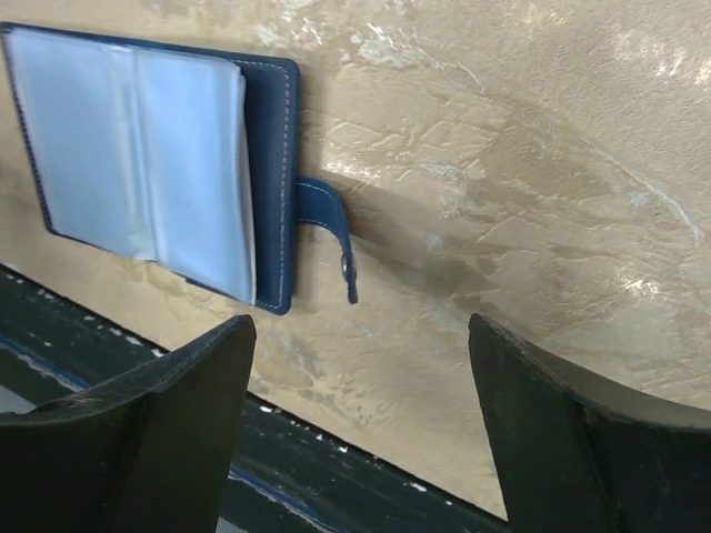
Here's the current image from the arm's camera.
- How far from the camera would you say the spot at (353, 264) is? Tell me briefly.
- Along the camera's viewing axis, the spot at (353, 264) is 18.2 centimeters out.
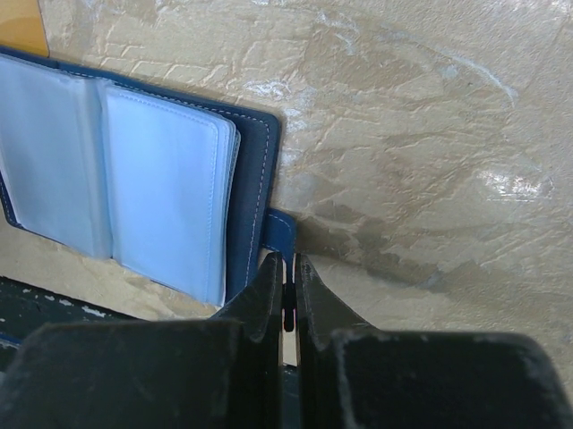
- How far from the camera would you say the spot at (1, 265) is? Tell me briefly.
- Along the camera's viewing axis, the spot at (1, 265) is 24.3 centimeters out.
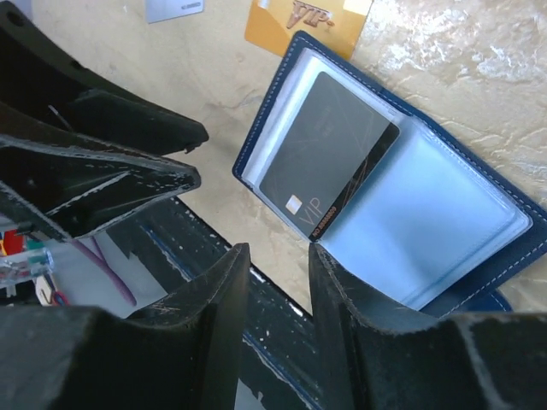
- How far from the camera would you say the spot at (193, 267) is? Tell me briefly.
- Along the camera's viewing axis, the spot at (193, 267) is 32.6 centimeters out.
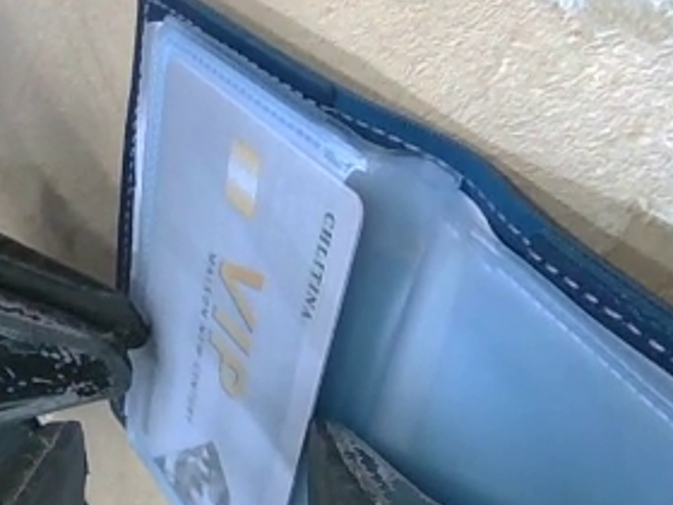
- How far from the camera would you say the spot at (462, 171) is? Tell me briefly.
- Along the camera's viewing axis, the spot at (462, 171) is 12.6 centimeters out.
